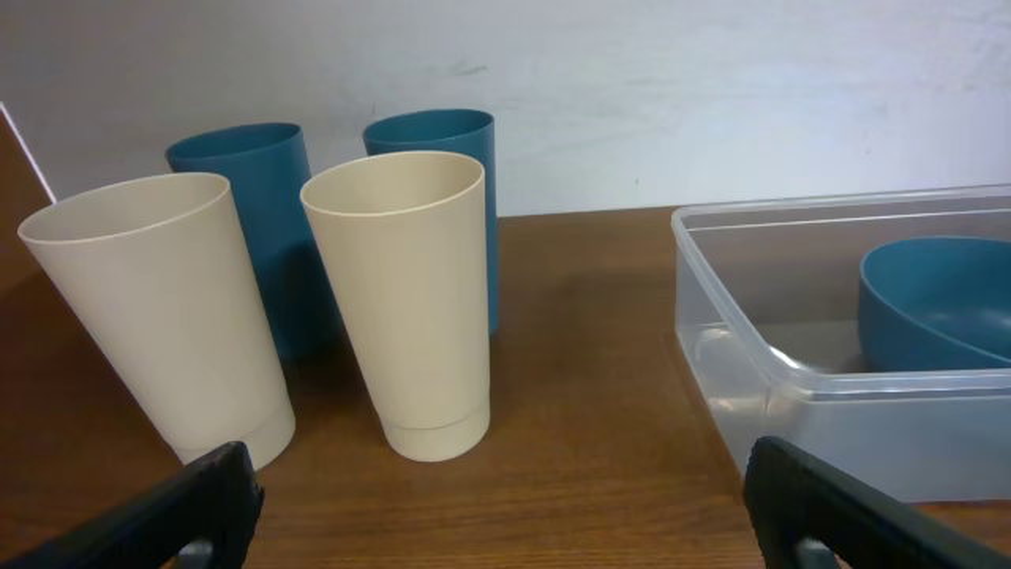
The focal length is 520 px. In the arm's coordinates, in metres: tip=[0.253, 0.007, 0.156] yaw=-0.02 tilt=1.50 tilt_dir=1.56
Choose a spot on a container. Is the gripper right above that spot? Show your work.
Container: at (910, 429)
Where the gripper would land: below the picture
Offset right in the picture ~ 0.173 m
Offset up in the picture ~ 0.097 m
Picture right, in the arm's axes = (cos(yaw), sin(yaw)) = (cos(-0.02), sin(-0.02)) = (1.000, -0.020)
Picture up, in the arm's axes = (-sin(yaw), cos(yaw)) = (0.020, 1.000)
Move = offset right * picture right + offset up * picture up = 0.173 * (1.000, -0.020) + 0.097 * (0.020, 1.000) = (0.175, 0.094) m
Target = tip + move = (0.253, 0.007) + (0.175, 0.094) = (0.428, 0.101) m
Length of the move = sqrt(0.175**2 + 0.094**2) = 0.199 m
Lined up (within 0.02 m)? 0.199 >= 0.02, so no
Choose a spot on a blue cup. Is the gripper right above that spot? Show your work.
Blue cup: at (255, 152)
Where the gripper would land: below the picture
Offset right in the picture ~ -0.161 m
Offset up in the picture ~ 0.257 m
Picture right, in the arm's axes = (cos(yaw), sin(yaw)) = (cos(-0.02), sin(-0.02)) = (1.000, -0.020)
Picture up, in the arm's axes = (-sin(yaw), cos(yaw)) = (0.020, 1.000)
Move = offset right * picture right + offset up * picture up = -0.161 * (1.000, -0.020) + 0.257 * (0.020, 1.000) = (-0.156, 0.260) m
Target = tip + move = (0.253, 0.007) + (-0.156, 0.260) = (0.097, 0.267) m
Length of the move = sqrt((-0.156)**2 + 0.260**2) = 0.303 m
Lined up (within 0.02 m)? 0.303 >= 0.02, so no
